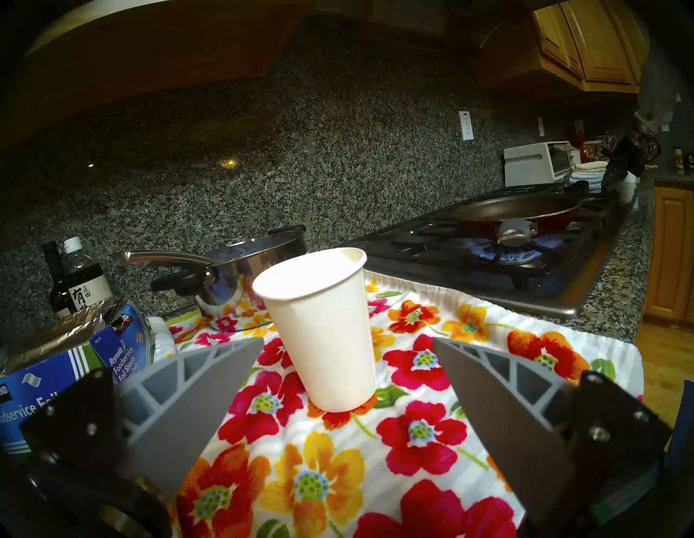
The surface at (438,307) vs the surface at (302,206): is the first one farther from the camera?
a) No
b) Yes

a

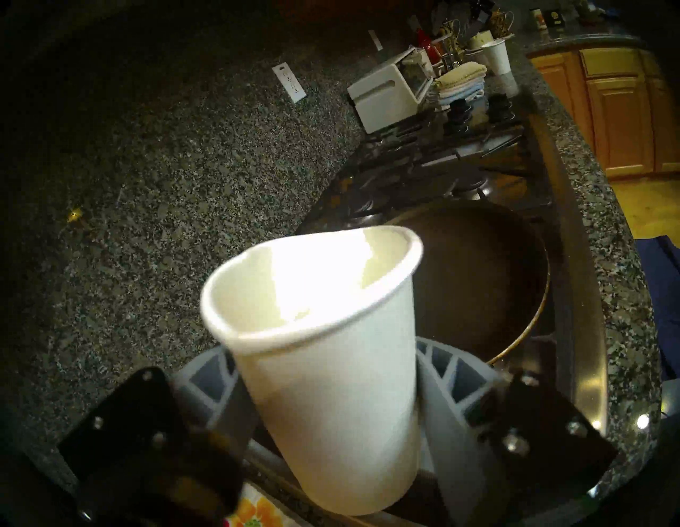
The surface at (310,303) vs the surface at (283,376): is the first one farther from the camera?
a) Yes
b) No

a

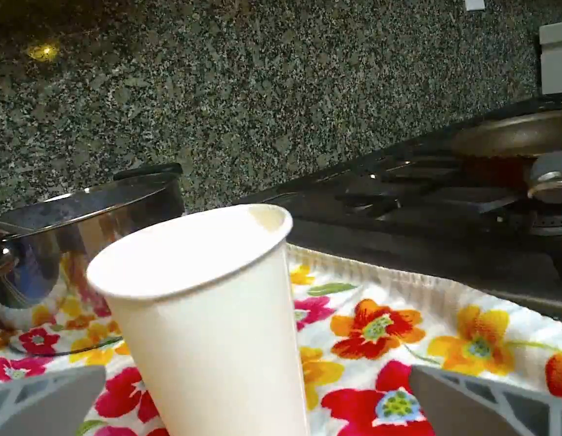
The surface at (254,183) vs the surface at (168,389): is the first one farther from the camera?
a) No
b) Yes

b

